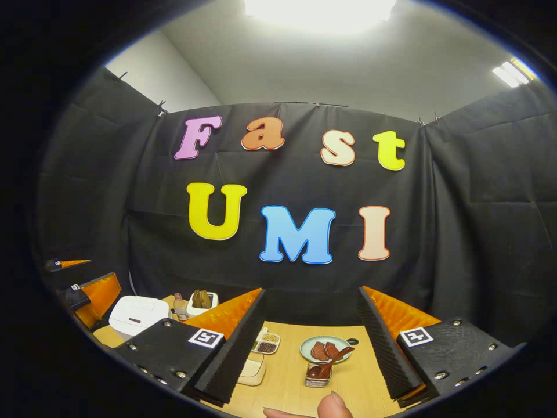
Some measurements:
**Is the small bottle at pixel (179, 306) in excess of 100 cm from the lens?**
No.

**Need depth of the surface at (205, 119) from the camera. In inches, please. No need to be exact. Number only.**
38

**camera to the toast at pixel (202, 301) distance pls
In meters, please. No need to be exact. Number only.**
0.62

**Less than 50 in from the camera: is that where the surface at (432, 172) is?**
Yes.

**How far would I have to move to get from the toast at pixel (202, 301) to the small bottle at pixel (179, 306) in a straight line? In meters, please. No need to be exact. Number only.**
0.11

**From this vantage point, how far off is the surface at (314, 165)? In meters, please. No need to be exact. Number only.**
0.89

